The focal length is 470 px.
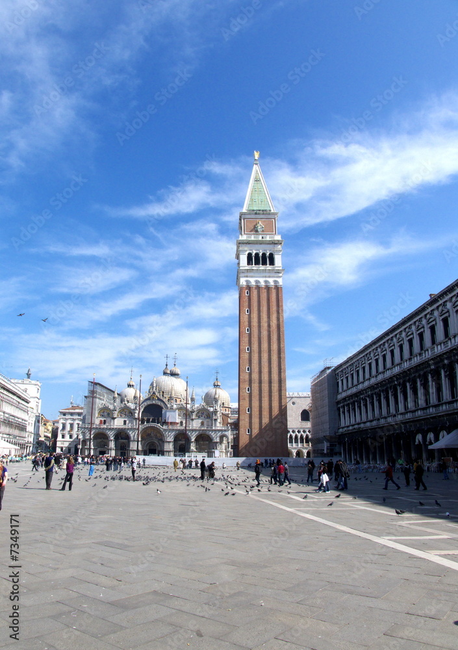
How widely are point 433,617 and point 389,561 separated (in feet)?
8.50

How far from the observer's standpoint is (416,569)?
7.02m

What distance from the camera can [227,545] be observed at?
889cm

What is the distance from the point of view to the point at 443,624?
485 cm

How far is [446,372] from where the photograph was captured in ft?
97.7

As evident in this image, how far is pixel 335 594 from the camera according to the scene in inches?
229

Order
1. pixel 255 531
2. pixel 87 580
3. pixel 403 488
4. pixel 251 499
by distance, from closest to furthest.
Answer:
1. pixel 87 580
2. pixel 255 531
3. pixel 251 499
4. pixel 403 488

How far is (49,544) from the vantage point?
28.3ft

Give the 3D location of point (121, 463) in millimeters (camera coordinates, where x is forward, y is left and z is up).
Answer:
(50688, 11442, -14736)

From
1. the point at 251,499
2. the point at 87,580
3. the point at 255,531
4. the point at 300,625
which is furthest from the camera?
the point at 251,499

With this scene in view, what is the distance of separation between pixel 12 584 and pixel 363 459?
44944mm

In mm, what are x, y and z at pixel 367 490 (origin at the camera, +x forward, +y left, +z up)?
(21625, -6302, -7529)

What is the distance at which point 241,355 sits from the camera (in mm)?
62719

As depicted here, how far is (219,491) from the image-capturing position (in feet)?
70.8

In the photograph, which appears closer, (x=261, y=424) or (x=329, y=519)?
(x=329, y=519)

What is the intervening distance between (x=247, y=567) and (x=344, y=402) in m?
47.6

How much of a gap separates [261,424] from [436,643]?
57.2 m

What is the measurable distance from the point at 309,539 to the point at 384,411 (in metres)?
33.1

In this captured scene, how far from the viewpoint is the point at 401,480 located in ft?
87.8

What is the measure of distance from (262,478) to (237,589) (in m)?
27.0

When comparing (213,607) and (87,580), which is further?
(87,580)

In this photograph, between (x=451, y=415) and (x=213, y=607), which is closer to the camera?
(x=213, y=607)

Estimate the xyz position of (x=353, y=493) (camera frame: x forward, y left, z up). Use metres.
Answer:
(20.61, -5.41, -7.29)
